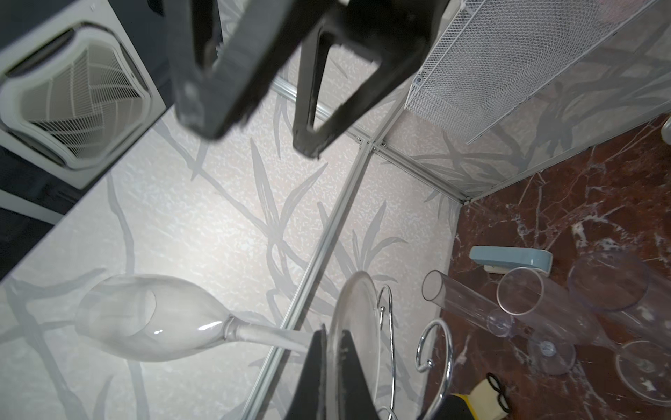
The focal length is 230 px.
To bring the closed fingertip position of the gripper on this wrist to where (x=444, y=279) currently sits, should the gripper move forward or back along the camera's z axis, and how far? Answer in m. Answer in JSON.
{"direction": "forward", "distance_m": 0.255}

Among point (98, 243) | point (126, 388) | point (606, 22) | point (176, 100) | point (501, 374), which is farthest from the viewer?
point (98, 243)

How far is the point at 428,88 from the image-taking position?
523 millimetres

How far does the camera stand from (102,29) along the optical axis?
150.1 cm

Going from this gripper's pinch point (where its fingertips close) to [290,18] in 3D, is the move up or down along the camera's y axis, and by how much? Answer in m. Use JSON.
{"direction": "up", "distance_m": 0.089}

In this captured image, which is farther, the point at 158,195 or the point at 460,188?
the point at 460,188

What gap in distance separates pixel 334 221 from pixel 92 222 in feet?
1.892

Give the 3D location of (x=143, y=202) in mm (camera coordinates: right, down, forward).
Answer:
(-477, -16, 586)

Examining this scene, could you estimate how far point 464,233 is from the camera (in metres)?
0.728

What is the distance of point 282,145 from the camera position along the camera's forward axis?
2.453 feet

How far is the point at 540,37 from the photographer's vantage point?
1.273 feet

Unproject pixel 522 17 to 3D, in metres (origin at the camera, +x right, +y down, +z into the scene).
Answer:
(0.312, -0.296, 0.388)

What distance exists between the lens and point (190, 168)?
2.112ft

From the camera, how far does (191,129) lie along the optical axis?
0.066 meters

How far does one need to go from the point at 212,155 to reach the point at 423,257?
2.318 feet

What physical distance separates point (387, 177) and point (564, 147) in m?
0.457

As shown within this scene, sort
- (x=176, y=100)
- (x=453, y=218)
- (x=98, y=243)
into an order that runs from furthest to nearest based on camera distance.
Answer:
(x=453, y=218)
(x=98, y=243)
(x=176, y=100)

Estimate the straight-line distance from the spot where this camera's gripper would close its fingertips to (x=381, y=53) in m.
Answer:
0.125

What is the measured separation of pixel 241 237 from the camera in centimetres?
63.0

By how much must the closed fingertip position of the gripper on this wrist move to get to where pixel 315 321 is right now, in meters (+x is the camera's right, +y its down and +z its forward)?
(-0.048, 0.226, 0.525)

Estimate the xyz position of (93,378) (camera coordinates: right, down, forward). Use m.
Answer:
(-0.481, 0.315, 0.468)

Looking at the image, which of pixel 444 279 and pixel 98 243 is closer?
pixel 444 279

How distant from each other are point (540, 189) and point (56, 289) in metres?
1.085

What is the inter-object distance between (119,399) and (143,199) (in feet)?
1.313

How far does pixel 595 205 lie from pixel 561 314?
1.052 ft

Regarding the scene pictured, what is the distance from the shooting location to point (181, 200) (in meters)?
0.614

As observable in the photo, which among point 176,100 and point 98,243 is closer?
point 176,100
